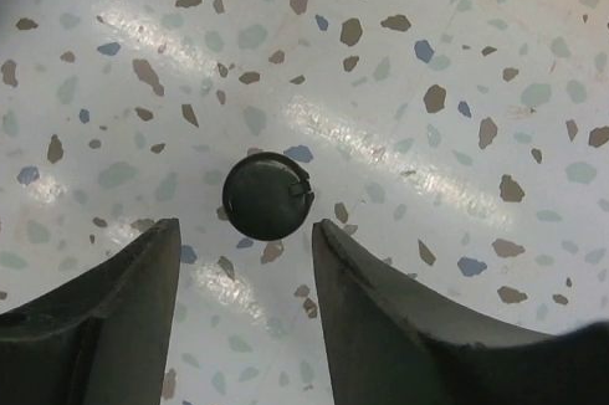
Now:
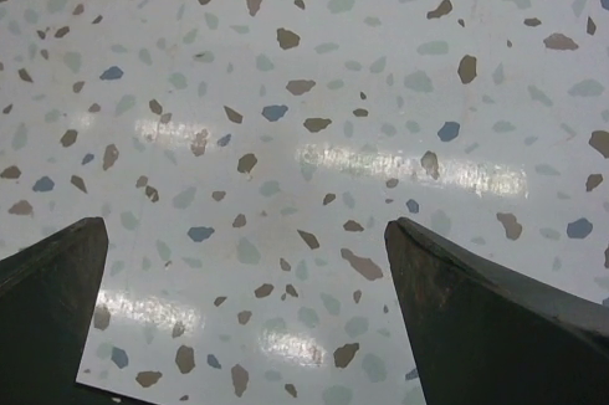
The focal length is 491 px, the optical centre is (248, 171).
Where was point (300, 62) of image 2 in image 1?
[515, 222]
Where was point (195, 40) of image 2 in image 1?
[409, 152]
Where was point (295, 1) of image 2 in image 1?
[532, 150]
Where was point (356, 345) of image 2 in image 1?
out of view
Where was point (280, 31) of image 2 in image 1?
[505, 178]
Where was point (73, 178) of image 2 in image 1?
[222, 259]
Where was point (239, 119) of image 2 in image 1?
[431, 261]
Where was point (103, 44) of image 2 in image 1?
[298, 113]
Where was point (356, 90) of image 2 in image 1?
[563, 273]
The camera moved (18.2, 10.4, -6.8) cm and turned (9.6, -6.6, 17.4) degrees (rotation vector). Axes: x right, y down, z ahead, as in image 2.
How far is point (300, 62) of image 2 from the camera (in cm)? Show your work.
In image 1: (515, 222)
Lens distortion: small
Without the rotation = (515, 222) rotated by (-9.6, 6.6, -17.4) degrees = (615, 213)
Shift in x = 615 − 300 = 315 px
Pixels from centre = 615 − 248 = 367 px
Depth = (focal length × move right − pixels from centre × move ahead) / shift = (491 × 18.2 − 367 × (-6.8)) / 315 = (8936.2 − (-2495.6)) / 315 = 11431.8 / 315 = 36.3 cm
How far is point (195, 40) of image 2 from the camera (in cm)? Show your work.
In image 1: (409, 152)
Lens distortion: small
Without the rotation = (409, 152) rotated by (-9.6, 6.6, -17.4) degrees = (472, 176)
Shift in x = 472 − 195 = 277 px
Pixels from centre = 472 − 248 = 224 px
Depth = (focal length × move right − pixels from centre × move ahead) / shift = (491 × 18.2 − 224 × (-6.8)) / 277 = (8936.2 − (-1523.2)) / 277 = 10459.4 / 277 = 37.8 cm
